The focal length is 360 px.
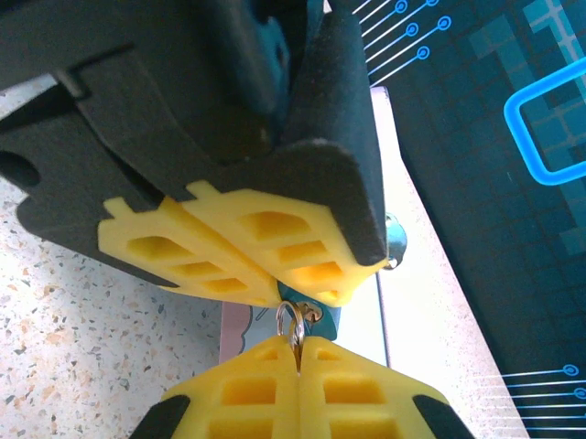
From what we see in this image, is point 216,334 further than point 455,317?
No

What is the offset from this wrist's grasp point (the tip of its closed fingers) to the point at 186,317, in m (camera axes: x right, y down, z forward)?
(-0.061, 0.017, 0.103)

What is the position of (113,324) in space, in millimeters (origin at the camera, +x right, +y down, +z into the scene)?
(-85, 48, 167)

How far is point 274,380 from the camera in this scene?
70 mm

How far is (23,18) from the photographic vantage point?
29 millimetres

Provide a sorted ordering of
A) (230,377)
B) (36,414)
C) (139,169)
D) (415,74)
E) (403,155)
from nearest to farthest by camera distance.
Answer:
(139,169) → (230,377) → (36,414) → (415,74) → (403,155)

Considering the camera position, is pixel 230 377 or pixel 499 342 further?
pixel 499 342

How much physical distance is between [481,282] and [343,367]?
554 millimetres

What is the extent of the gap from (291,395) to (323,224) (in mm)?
32

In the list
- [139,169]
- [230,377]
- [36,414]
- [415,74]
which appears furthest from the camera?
[415,74]

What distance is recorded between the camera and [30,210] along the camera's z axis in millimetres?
54

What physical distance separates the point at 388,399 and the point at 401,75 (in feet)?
1.82

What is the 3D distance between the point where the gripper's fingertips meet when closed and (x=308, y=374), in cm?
2.3

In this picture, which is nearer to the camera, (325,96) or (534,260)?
(325,96)

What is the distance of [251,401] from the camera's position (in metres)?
0.07

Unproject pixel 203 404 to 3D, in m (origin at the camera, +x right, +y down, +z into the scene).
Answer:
(-0.015, 0.031, 0.061)

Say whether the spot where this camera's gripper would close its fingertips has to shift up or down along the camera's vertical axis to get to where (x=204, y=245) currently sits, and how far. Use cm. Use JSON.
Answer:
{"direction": "up", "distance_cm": 3.1}

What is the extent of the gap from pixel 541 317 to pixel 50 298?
0.60m

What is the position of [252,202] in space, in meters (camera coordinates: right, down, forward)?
(-0.006, -0.003, 0.049)

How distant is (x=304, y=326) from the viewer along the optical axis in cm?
9.5

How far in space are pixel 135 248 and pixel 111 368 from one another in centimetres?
12.6

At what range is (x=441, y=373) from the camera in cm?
39.7

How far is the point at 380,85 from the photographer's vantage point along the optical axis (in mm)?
554

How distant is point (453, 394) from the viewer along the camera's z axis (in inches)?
15.83

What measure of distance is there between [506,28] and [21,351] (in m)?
0.58

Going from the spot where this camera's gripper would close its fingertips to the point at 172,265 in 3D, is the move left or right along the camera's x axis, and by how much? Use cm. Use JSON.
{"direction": "left", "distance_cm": 2.6}

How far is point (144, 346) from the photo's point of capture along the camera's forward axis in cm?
17.5
